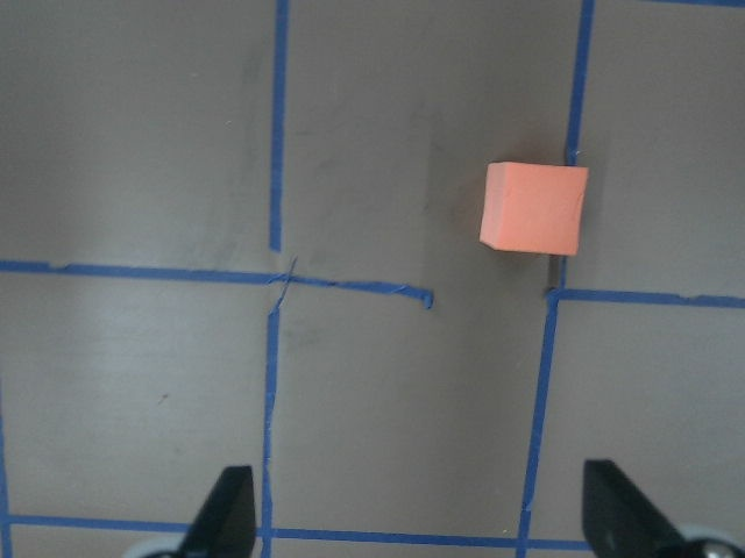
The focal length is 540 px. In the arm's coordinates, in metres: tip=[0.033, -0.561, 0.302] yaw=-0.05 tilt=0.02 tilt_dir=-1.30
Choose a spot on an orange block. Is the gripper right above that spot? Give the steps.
Orange block: pixel (533, 200)
Spot straight below the gripper: (389, 304)
Error right in the image ≈ 0.102 m
Error up in the image ≈ 0.084 m
Image right, in the arm's axes = (cos(yaw), sin(yaw)) = (cos(-0.05), sin(-0.05)) = (0.999, -0.050)
Image up, in the arm's axes = (-sin(yaw), cos(yaw)) = (0.050, 0.999)
Move = error right × image right + error up × image up = 0.102 × (0.999, -0.050) + 0.084 × (0.050, 0.999) = (0.106, 0.079) m
Target = tip + move = (0.033, -0.561) + (0.106, 0.079) = (0.139, -0.482) m
Distance to move = √(0.106² + 0.079²) = 0.132 m
Lined up (within 0.02 m)? 0.132 ≥ 0.02, so no
